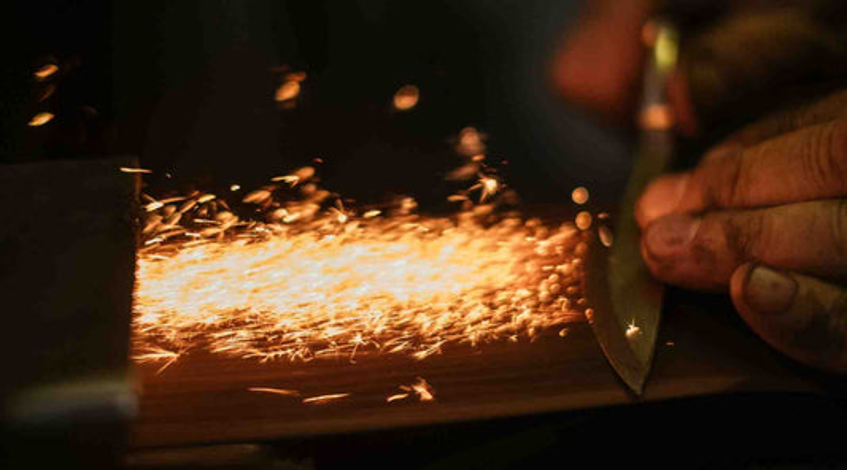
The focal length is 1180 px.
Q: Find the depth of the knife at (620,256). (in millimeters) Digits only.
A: 538
